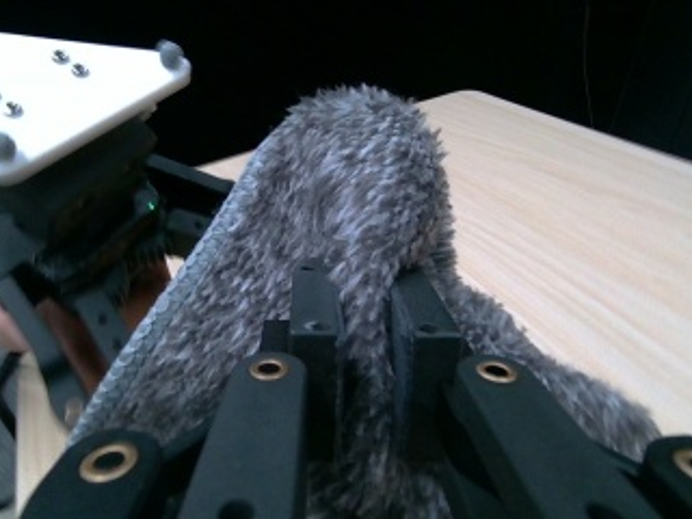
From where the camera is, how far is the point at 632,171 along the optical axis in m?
0.47

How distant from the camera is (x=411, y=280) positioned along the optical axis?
0.09 m

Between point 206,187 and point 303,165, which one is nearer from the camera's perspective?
point 303,165

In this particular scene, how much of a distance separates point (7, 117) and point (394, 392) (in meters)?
0.12

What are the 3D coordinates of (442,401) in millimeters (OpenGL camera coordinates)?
(14, -21, -72)

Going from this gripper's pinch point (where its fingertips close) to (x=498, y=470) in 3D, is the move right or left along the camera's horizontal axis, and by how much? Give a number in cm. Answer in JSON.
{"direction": "right", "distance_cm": 1.8}

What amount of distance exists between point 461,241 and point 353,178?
0.32 metres

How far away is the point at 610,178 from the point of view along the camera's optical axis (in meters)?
0.47

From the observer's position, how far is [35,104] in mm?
126

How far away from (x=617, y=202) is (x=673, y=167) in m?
0.10

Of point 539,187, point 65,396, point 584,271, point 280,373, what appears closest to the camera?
point 280,373

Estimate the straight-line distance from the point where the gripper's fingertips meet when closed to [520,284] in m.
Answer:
0.27

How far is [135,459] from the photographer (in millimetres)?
53

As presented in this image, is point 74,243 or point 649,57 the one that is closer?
point 74,243

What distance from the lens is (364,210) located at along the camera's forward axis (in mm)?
92

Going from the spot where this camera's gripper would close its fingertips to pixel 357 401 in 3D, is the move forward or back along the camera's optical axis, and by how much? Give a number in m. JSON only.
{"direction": "back", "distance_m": 0.031}

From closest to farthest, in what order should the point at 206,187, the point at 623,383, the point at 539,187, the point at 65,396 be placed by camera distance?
1. the point at 65,396
2. the point at 206,187
3. the point at 623,383
4. the point at 539,187

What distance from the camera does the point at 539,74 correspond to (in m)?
1.33

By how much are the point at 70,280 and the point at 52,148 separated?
0.157ft

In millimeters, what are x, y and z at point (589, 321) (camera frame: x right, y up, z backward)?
(158, -40, -321)

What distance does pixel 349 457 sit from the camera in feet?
0.26

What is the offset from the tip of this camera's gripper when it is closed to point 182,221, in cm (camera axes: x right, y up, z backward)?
(-6.2, 2.1, -6.3)

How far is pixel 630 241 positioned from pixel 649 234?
0.02m

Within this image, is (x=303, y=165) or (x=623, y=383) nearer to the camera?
(x=303, y=165)

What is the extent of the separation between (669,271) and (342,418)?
359mm

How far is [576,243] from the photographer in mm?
388

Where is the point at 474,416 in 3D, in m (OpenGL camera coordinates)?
(0.016, -0.020, -0.062)
